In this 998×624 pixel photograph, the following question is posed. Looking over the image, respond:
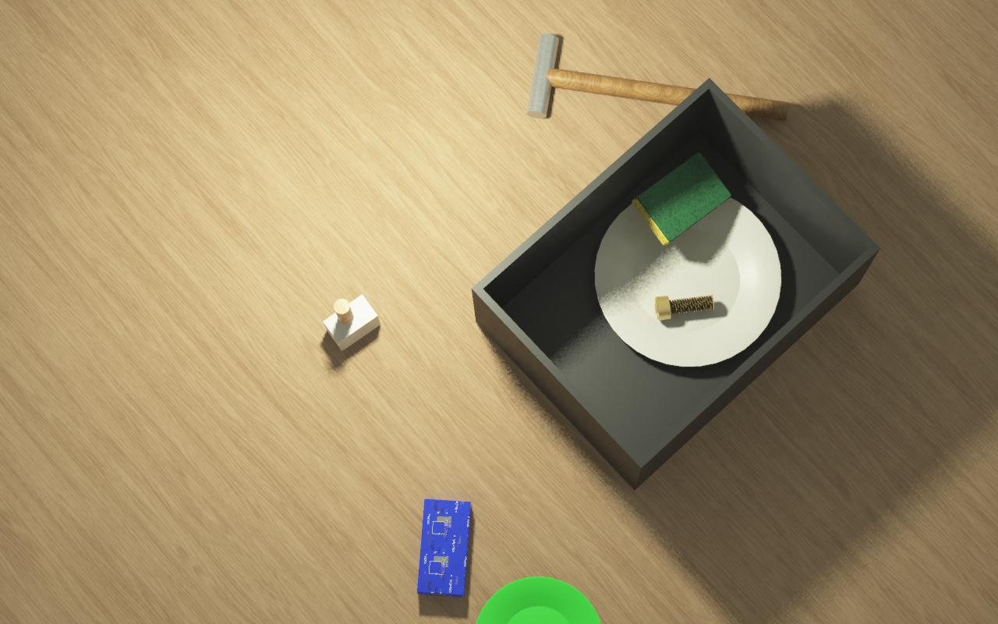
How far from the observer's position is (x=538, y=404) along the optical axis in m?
2.544

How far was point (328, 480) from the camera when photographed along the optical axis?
2.525m

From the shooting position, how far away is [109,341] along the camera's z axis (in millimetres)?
2576

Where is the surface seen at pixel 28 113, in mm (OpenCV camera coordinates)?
(-631, -266, 2655)

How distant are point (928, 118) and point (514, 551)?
2.606ft

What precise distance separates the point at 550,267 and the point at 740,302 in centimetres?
25.1

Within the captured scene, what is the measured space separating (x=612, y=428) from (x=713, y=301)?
0.894ft

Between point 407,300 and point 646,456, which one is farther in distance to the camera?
point 407,300

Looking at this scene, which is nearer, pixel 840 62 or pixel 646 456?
pixel 646 456

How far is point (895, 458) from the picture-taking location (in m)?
2.518

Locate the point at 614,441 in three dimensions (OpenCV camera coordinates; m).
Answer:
(0.138, 0.155, 2.367)

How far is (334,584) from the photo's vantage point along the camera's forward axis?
2.493 m

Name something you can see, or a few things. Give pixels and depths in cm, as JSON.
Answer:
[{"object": "block", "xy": [356, 327], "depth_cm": 252.5}, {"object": "hammer", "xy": [621, 87], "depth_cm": 262.1}]

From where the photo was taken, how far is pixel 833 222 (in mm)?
2448

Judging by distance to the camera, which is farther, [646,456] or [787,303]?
[787,303]

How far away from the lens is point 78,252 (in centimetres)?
260.6

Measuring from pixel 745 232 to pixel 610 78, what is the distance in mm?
273

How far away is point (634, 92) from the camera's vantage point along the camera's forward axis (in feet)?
8.597
